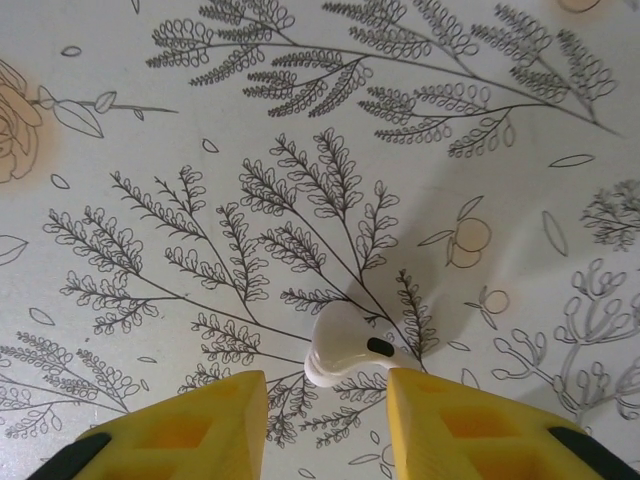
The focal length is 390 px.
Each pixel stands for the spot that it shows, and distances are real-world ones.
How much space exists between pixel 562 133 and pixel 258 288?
85 mm

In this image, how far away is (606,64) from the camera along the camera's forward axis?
0.297ft

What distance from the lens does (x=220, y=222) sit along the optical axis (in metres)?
0.10

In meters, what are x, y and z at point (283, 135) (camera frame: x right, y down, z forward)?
(-0.009, -0.025, 0.093)

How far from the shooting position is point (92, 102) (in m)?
0.09

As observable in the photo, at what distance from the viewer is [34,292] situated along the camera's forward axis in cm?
10.1

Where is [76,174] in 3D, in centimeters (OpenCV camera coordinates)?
(-6.0, -1.6, 9.3)

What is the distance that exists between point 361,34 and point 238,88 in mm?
30

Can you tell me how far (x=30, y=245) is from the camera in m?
0.10

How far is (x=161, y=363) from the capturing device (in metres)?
0.11

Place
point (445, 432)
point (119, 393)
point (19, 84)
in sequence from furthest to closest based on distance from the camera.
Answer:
point (119, 393)
point (19, 84)
point (445, 432)

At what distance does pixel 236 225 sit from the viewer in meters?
0.10

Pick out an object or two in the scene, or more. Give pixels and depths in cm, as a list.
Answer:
- flowered table [300, 120]: 9.2 cm

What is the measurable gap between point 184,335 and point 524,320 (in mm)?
93

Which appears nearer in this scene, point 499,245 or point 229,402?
point 229,402

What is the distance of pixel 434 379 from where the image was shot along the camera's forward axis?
3.24 inches

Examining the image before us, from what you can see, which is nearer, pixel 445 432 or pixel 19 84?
pixel 445 432

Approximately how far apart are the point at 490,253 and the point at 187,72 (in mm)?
86
